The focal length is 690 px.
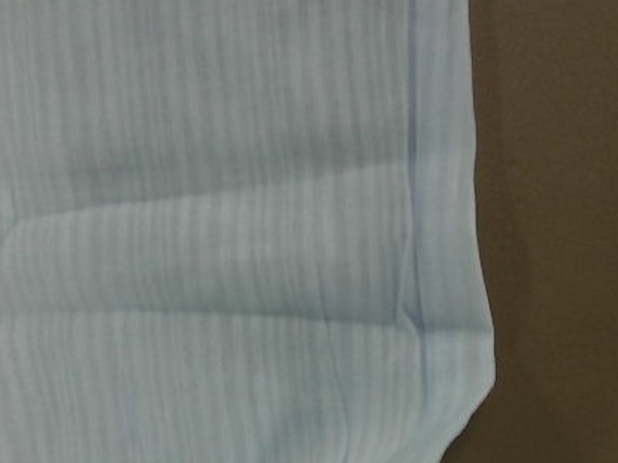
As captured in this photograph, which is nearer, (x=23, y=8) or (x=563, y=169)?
(x=563, y=169)

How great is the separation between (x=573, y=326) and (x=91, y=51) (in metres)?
0.146

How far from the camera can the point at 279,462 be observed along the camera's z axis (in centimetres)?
18.6

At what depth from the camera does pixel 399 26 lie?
176 millimetres

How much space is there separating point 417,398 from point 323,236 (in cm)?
4.9

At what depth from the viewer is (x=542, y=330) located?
17.4cm

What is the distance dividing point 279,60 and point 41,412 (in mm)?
119

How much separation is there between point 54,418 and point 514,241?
136 mm

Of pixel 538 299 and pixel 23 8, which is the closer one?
pixel 538 299

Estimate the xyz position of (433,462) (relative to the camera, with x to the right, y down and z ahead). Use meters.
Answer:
(0.033, 0.061, 0.177)

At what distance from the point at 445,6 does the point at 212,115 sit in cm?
6.6

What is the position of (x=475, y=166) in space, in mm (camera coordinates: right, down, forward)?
(42, -17, 175)

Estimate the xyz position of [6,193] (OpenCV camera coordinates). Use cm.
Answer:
(-8.3, -1.0, 19.7)

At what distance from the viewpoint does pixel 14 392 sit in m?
0.199

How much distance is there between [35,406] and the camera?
0.198 m

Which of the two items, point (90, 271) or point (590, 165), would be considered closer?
point (590, 165)

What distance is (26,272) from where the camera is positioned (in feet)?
0.645

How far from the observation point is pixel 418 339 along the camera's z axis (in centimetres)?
17.8

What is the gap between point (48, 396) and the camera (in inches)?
7.78

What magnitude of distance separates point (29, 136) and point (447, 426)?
0.137 metres

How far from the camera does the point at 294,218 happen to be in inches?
7.21
